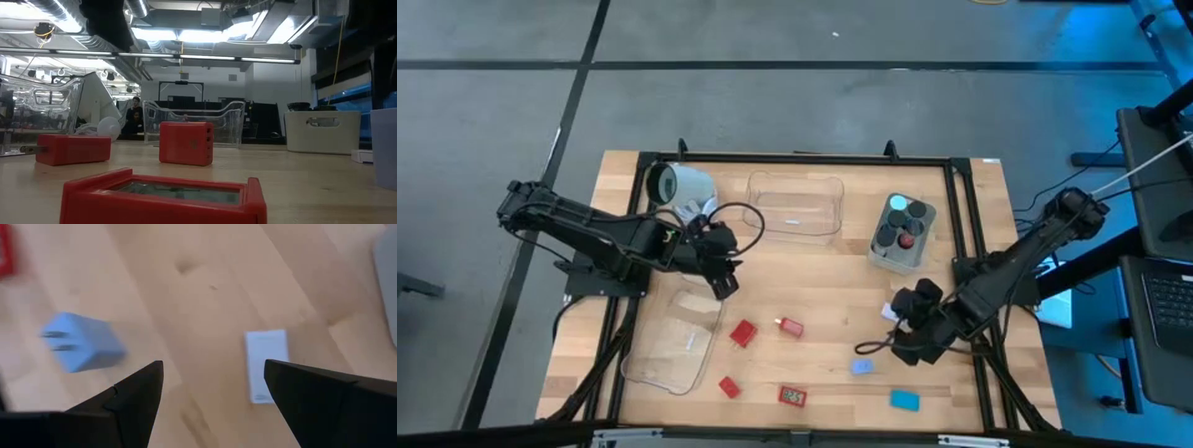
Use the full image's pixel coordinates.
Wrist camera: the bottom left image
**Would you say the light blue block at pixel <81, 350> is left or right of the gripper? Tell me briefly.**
Left.

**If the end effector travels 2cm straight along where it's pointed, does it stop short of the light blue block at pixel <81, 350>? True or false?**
true

